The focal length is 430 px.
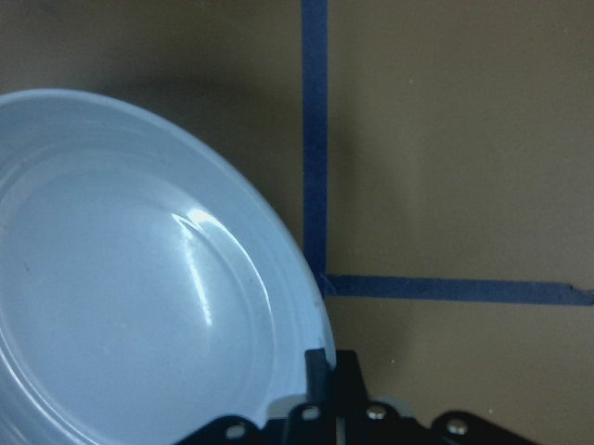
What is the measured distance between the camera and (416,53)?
16.9 cm

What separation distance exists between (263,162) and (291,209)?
0.024m

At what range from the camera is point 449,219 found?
0.600 feet

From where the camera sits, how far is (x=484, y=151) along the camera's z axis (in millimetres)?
176

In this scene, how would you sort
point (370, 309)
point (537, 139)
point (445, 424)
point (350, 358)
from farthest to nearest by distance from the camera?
point (370, 309) → point (537, 139) → point (350, 358) → point (445, 424)

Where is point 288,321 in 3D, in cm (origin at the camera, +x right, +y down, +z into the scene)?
(-0.5, 4.1, 18.0)

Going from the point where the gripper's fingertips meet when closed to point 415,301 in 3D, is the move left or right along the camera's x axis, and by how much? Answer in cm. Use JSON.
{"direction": "right", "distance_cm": 4.0}

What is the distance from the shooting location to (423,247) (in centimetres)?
18.7

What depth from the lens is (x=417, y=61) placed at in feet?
0.558

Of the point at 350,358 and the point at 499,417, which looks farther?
the point at 499,417

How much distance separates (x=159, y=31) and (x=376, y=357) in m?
0.172

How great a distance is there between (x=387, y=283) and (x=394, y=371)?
0.044 m

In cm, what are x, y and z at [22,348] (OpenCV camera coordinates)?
(-13.1, 5.9, 20.3)

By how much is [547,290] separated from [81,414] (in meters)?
0.223

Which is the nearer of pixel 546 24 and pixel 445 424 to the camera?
pixel 445 424

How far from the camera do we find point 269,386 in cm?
18.8

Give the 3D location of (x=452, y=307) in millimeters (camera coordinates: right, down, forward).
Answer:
(68, 38, 191)

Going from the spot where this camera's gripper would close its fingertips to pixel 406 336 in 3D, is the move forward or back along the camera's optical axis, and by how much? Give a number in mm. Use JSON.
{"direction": "forward", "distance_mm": 37}

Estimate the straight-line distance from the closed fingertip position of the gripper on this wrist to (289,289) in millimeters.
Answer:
38

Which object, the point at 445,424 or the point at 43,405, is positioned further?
the point at 43,405

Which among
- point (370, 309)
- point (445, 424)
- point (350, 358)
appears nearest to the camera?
point (445, 424)

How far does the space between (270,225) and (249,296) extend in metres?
0.034

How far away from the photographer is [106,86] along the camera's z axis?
18.7 cm

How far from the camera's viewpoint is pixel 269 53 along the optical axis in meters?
0.175

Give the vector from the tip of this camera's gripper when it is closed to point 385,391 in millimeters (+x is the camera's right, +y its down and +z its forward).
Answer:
(29, 22, 44)

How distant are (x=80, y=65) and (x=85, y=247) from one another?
79mm

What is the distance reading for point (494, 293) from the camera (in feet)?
0.618
